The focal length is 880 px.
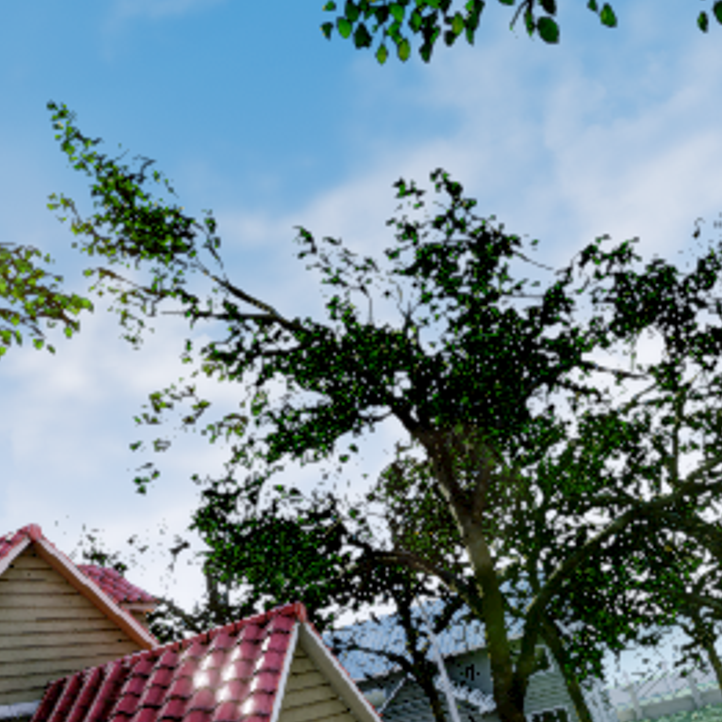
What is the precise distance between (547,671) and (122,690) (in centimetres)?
3355

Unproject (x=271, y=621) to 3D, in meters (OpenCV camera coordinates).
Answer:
(-1.46, 4.21, 13.64)

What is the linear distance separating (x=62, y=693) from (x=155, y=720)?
3085mm

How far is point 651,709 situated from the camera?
168 ft

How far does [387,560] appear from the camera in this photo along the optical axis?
58.0ft

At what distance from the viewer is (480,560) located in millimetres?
14746

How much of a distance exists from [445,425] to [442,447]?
1342mm

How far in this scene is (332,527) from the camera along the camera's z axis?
601 inches

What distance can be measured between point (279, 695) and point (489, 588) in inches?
163

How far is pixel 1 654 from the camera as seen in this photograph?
14546mm

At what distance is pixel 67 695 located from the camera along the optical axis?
14514mm

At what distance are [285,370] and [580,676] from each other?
8.38 meters

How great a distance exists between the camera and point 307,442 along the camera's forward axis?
1852cm

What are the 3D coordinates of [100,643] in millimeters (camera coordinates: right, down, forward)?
(-5298, 5763, 16967)

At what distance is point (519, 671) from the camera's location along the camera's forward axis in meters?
14.1

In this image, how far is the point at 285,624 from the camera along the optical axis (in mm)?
13439

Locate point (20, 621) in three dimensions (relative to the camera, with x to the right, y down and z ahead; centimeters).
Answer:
(-624, 480, 1527)
